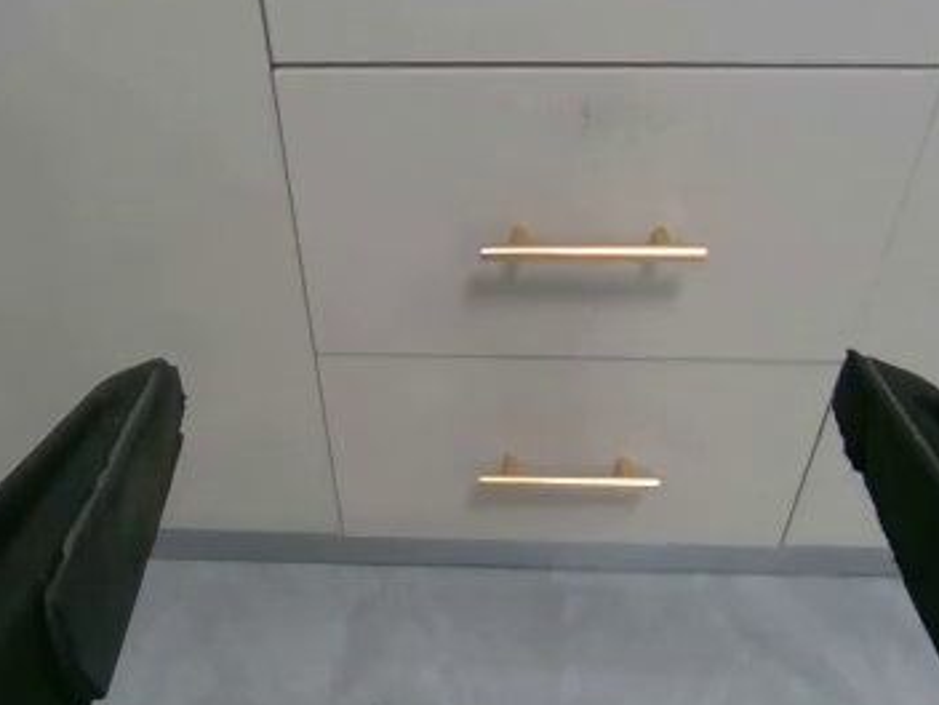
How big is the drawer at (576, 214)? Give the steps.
Real size ≈ 40.9 cm
Edge pixels: (297, 214), (892, 214)
Size in the image = 892 - 297 = 595 px
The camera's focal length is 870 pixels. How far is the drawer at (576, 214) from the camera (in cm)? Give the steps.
Distance = focal length × real size / size in the image = 870 × 40.9 / 595 = 59.8 cm
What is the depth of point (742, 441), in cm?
75.0
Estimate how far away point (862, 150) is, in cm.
56.0
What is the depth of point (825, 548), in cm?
86.0
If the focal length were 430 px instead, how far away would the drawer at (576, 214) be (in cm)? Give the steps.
Distance = focal length × real size / size in the image = 430 × 40.9 / 595 = 29.6 cm
